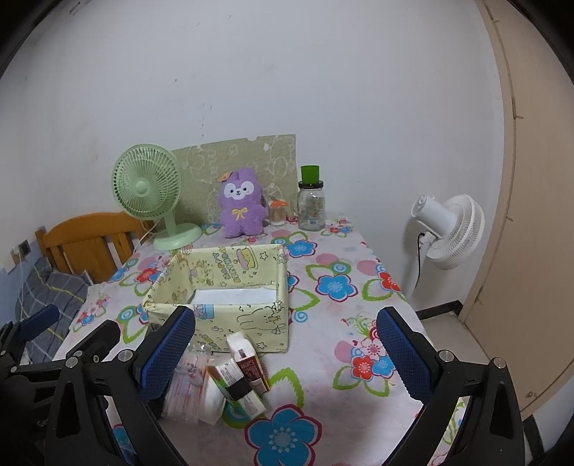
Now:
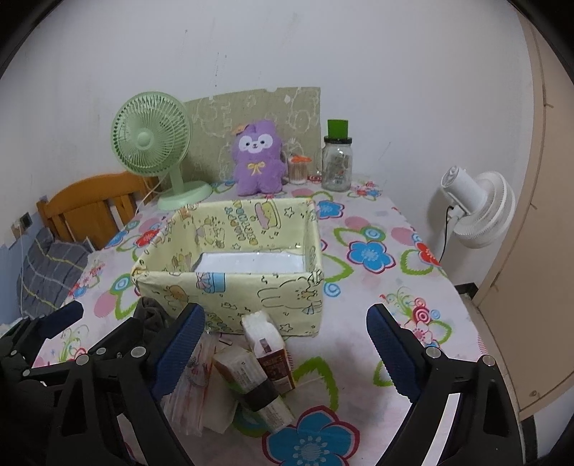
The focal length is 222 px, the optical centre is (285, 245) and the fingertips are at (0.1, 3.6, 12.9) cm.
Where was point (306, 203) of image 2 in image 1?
[277, 248]
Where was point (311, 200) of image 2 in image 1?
[283, 244]
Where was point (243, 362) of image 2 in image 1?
[226, 364]
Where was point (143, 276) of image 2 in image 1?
[153, 307]
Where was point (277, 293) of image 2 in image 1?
[250, 318]
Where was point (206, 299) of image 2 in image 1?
[200, 324]
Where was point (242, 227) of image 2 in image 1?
[227, 268]
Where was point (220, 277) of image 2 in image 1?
[210, 307]
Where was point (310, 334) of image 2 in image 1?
[281, 350]
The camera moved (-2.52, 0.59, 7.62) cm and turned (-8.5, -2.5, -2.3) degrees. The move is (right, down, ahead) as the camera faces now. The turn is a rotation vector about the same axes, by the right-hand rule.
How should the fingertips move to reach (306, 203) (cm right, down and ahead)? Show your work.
Match in image 1: (277, 248)
Lens distortion: small
With the camera's turn undone = (277, 248) rotated by (8.5, 2.5, 2.3) degrees = (287, 215)
Shift in x = 287 - 306 = -19 px
Pixels from centre = 287 - 285 = 2 px
Depth = (focal length · move right - pixels from centre · move ahead) / shift = (222 · (-2.52) - 2 · 7.62) / (-19) = (-559.44 - 15.24) / (-19) = -574.68 / (-19) = 30.2 cm
Right of the camera ≈ 3.0 cm
Down from the camera ≈ -5.8 cm
Offset = (right, down, depth) - fingertips = (3.0, -5.8, 30.2) - (0.1, 3.6, 12.9) = (2.9, -9.4, 17.3) cm
Is that point where the fingertips would close? no
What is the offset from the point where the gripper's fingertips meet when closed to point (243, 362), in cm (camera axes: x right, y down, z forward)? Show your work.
Match in image 1: (226, 364)
Lens distortion: too large to triangulate
Depth ≈ 13.4 cm
Right of the camera ≈ -2.8 cm
Down from the camera ≈ 8.0 cm
Offset = (right, down, depth) - fingertips = (-2.8, 8.0, 13.4) - (0.1, 3.6, 12.9) = (-2.9, 4.4, 0.5) cm
Is that point where the fingertips would close? no
